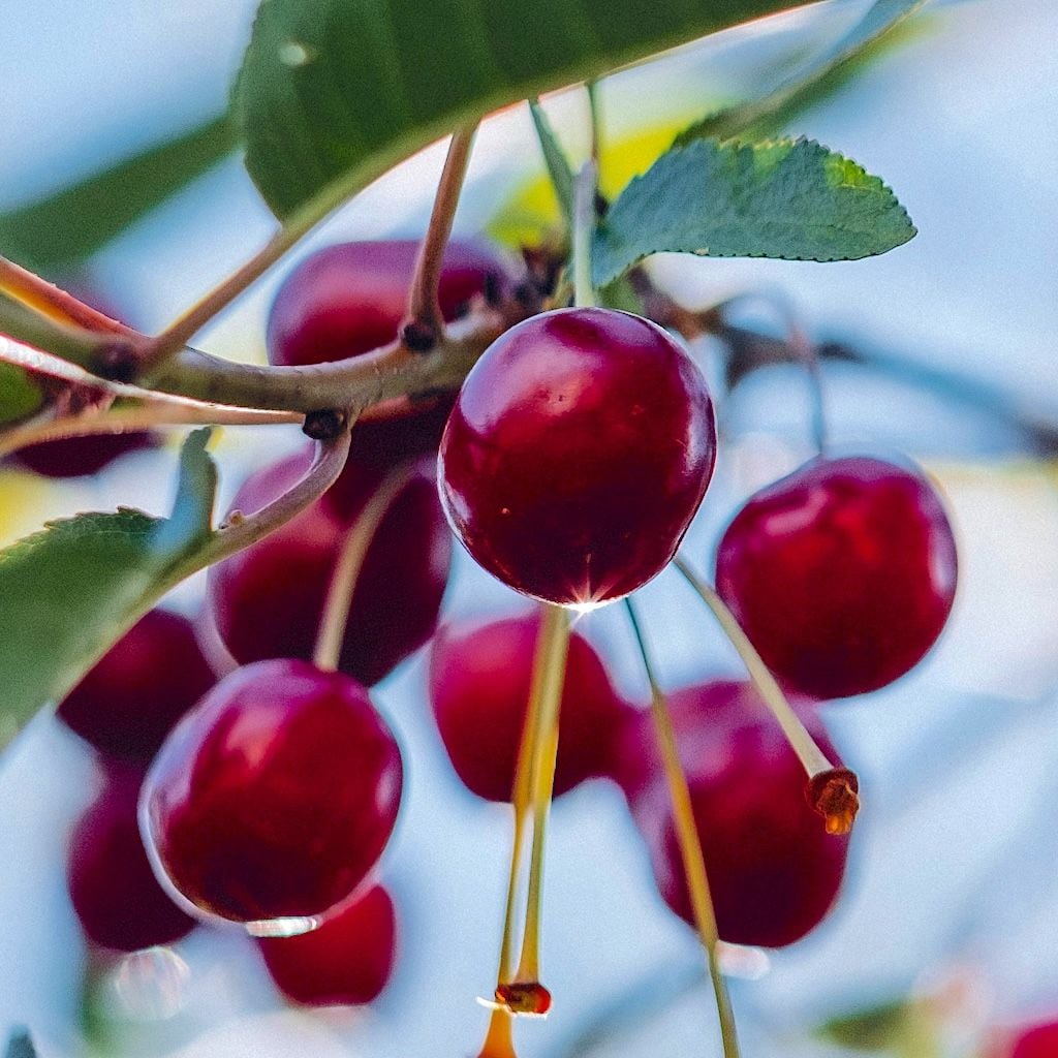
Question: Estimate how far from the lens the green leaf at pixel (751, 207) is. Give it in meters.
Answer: 0.153

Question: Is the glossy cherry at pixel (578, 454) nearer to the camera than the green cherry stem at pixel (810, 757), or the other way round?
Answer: glossy cherry

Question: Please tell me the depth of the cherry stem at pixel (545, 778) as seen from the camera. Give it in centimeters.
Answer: 19.0

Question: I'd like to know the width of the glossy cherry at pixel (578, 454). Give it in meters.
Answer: 0.020

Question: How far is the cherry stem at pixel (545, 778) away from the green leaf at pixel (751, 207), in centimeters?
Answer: 5.9

